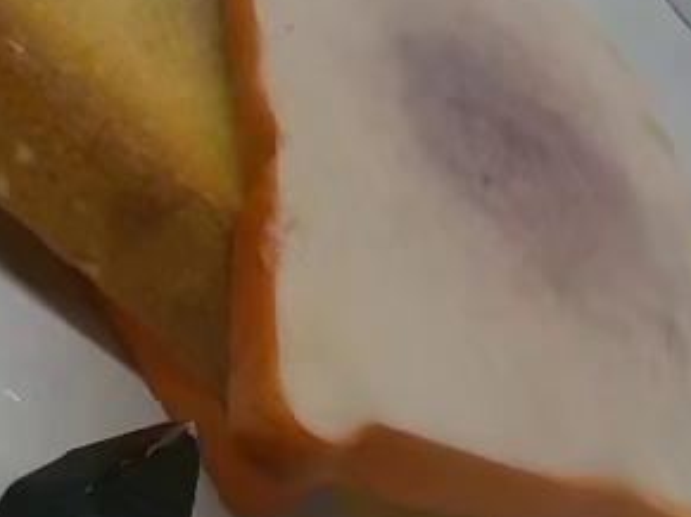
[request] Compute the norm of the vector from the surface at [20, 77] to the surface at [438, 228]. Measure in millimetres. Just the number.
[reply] 51
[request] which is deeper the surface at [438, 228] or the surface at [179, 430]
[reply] surface at [438, 228]
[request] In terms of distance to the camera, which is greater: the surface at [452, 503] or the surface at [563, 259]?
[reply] surface at [563, 259]
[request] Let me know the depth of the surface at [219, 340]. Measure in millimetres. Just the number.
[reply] 117
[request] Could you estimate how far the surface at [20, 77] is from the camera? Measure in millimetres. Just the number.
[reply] 114
